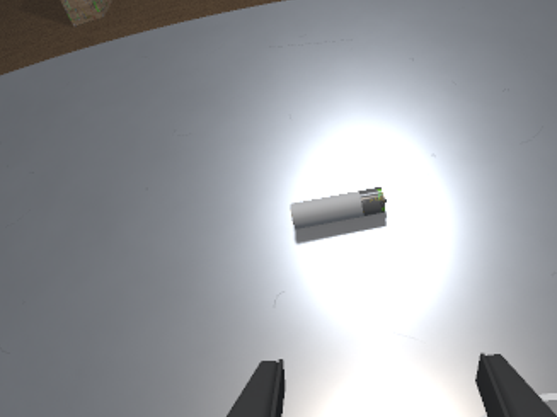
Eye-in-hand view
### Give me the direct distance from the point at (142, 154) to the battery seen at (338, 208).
The distance of the point at (142, 154) from the battery seen at (338, 208) is about 6.2 inches.

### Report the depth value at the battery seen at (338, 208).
The depth at the battery seen at (338, 208) is 10.3 inches.

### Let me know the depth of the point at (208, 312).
The depth at the point at (208, 312) is 10.1 inches.

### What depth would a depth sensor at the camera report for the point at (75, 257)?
From where the picture was taken, the point at (75, 257) is about 11.8 inches away.

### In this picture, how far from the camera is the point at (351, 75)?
The point at (351, 75) sits 13.6 inches from the camera.

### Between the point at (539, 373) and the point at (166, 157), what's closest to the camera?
The nearer to the camera, of the point at (539, 373) and the point at (166, 157), is the point at (539, 373).

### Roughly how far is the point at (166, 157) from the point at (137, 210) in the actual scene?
A straight line from the point at (166, 157) to the point at (137, 210) would be 1.8 inches long.

